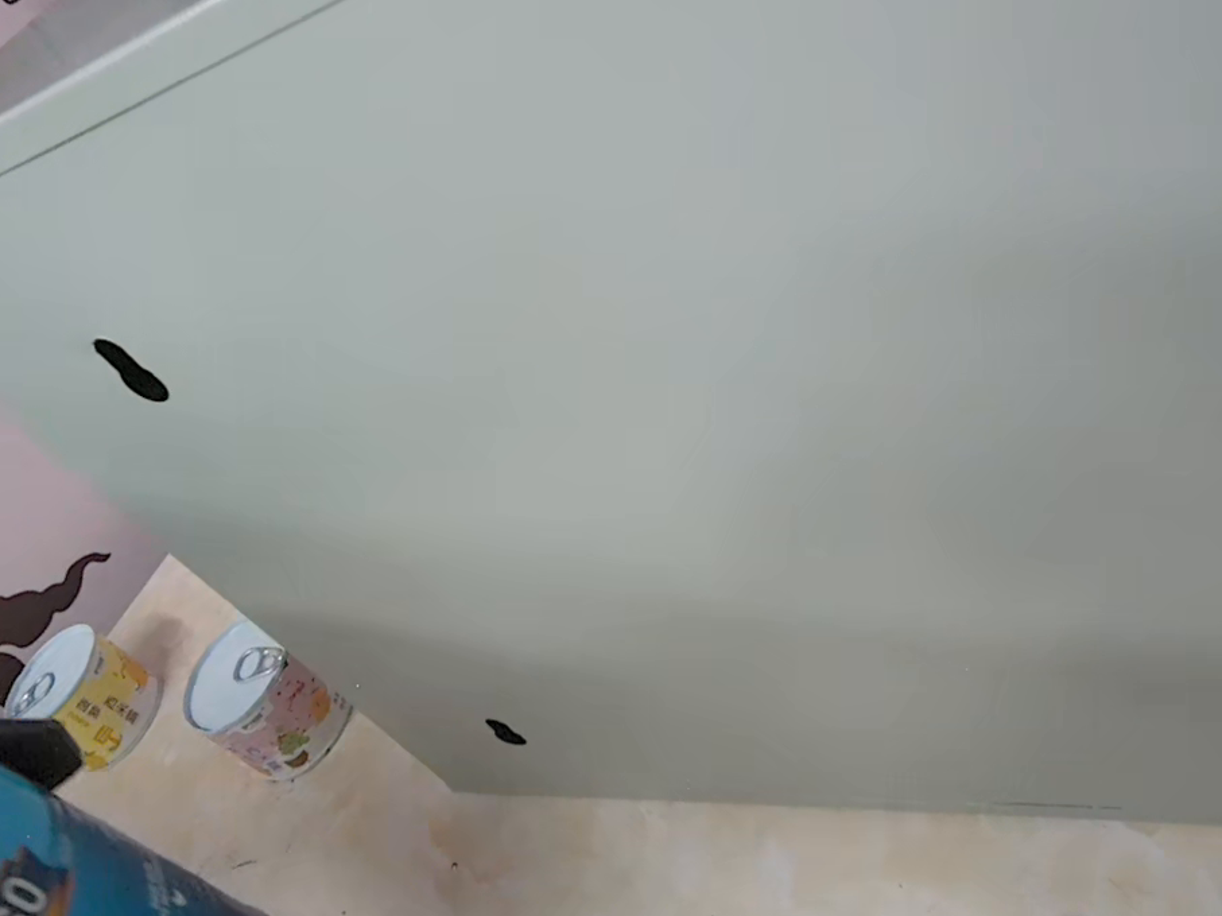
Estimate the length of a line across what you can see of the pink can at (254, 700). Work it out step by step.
Real size ≈ 9.0 cm
Opposite edges: (202, 657), (323, 756)
Size in the image = √((323 − 202)² + (756 − 657)²) = 156 px
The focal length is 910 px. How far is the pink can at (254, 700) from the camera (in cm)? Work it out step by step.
Depth = focal length × real size / size in the image = 910 × 9.0 / 156 = 52.5 cm
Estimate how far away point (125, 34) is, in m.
0.189
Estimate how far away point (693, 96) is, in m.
0.162
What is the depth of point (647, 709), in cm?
34.9
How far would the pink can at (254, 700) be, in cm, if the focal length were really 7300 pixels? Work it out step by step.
Depth = focal length × real size / size in the image = 7300 × 9.0 / 156 = 421.2 cm
